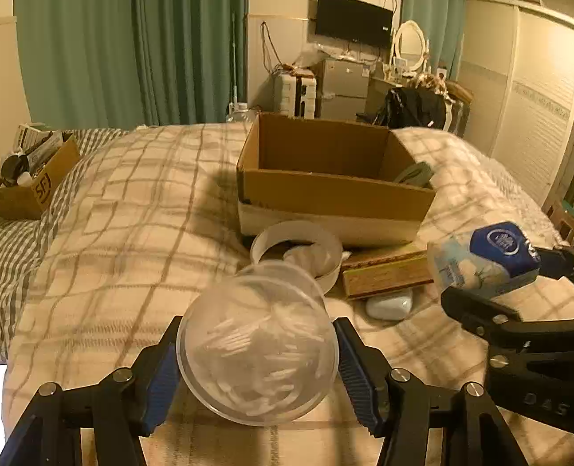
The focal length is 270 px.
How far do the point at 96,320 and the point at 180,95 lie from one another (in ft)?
7.96

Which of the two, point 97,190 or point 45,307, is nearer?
point 45,307

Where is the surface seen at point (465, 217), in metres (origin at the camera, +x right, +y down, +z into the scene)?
(0.276, -0.029, 0.355)

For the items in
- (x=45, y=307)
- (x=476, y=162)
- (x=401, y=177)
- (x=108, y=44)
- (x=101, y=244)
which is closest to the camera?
(x=45, y=307)

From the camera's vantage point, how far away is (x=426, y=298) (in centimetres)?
25.7

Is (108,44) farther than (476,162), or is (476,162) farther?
(108,44)

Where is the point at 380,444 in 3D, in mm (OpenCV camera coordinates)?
(66, 136, 132)

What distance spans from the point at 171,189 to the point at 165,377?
29.7 centimetres

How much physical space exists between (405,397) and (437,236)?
1.114 feet

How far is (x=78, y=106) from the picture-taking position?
0.91 m

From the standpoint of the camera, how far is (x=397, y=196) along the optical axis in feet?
0.89

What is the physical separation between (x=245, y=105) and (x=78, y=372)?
1943mm

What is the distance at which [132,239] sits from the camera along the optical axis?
235mm

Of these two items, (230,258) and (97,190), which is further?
(97,190)

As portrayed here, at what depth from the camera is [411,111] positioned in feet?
4.44

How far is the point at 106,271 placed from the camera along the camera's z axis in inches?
7.75

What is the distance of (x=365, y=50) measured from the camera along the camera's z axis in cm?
204.2

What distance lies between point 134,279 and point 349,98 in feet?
7.24

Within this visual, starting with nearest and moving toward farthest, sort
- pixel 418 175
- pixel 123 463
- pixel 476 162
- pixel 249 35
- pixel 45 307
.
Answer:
pixel 123 463 < pixel 45 307 < pixel 418 175 < pixel 476 162 < pixel 249 35

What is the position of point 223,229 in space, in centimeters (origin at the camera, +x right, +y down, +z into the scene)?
(-7.4, -0.5, 31.2)

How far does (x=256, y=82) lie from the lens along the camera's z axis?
2.13 m

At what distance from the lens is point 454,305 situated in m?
0.13

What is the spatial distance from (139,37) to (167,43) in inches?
9.82
